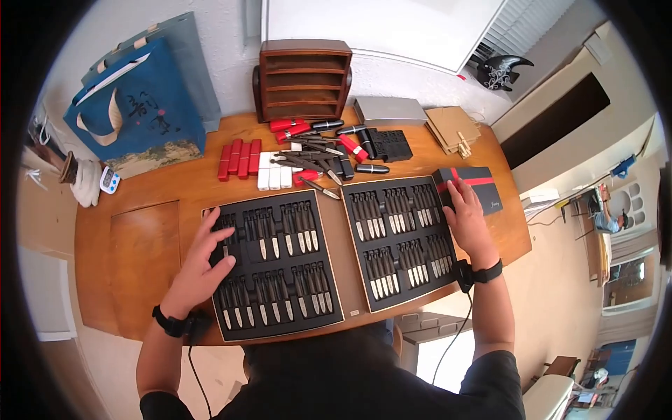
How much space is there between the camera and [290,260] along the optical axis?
35.7 cm

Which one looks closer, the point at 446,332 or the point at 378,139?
the point at 378,139

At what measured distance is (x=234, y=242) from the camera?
0.347 m

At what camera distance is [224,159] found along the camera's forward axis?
37.1cm

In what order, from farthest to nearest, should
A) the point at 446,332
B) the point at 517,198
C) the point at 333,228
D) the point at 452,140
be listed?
the point at 446,332
the point at 517,198
the point at 452,140
the point at 333,228

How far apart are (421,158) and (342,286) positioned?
0.352 meters

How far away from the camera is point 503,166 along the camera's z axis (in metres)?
0.608

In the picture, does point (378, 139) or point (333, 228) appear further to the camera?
point (378, 139)

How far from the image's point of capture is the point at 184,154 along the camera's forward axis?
345 mm

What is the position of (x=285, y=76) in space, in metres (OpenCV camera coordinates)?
(-0.110, -0.254, 0.318)

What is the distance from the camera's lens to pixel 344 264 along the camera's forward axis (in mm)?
377

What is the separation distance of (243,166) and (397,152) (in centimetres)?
33.0

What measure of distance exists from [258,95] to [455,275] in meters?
0.540

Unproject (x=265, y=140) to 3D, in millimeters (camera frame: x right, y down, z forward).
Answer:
(-174, -165, 420)

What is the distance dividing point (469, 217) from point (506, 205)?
33.2 centimetres

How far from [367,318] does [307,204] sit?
242 millimetres

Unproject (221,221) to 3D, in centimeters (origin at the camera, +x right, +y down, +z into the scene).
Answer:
(-22.9, 0.9, 34.6)

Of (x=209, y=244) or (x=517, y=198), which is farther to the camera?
(x=517, y=198)

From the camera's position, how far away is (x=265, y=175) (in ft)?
1.255

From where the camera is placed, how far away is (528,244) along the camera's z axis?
55.0 cm

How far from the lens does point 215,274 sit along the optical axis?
0.906ft

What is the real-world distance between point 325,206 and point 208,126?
330 millimetres

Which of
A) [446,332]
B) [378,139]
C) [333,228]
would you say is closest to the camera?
[333,228]
